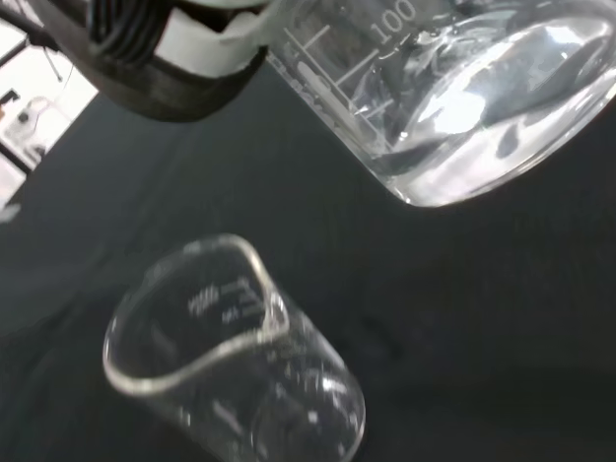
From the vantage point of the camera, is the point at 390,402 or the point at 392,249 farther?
the point at 392,249

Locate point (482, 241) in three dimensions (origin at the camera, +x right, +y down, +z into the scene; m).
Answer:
(0.089, 0.006, 0.307)

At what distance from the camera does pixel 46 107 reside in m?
1.71

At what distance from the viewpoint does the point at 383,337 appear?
296 millimetres

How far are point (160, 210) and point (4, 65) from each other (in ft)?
4.58

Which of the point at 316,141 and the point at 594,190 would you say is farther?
the point at 316,141

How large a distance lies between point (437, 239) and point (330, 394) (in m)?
0.11

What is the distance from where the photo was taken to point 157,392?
0.667 feet

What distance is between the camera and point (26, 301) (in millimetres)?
483

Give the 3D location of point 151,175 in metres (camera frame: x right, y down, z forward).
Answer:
(-0.138, -0.049, 0.531)

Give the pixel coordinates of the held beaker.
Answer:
(454, 105)

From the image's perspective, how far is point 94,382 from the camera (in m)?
0.38

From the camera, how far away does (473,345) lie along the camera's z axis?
270 millimetres

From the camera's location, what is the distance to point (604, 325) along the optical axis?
0.25m

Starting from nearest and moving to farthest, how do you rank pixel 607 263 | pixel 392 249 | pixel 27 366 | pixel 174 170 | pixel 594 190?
pixel 607 263
pixel 594 190
pixel 392 249
pixel 27 366
pixel 174 170

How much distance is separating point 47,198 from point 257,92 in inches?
9.37

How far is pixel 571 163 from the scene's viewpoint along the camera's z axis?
0.32m

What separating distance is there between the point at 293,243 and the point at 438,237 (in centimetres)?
9.6
